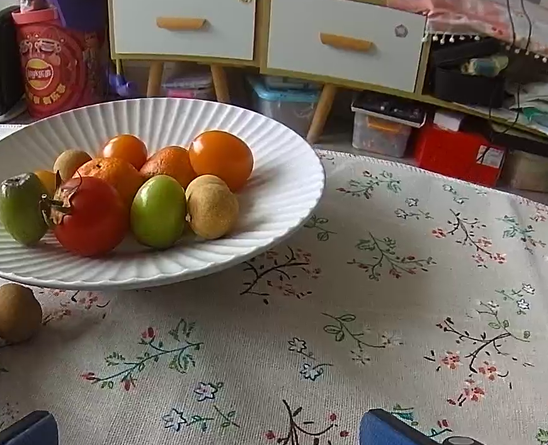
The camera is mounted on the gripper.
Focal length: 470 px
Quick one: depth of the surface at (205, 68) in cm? 120.0 centimeters
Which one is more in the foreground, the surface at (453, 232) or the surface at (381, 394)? the surface at (381, 394)
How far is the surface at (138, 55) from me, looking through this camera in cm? 112.7 centimeters
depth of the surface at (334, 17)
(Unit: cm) 101.5 centimeters
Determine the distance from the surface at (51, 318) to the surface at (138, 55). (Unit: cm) 106.9 centimeters
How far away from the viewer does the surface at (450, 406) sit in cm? 18.7 centimeters
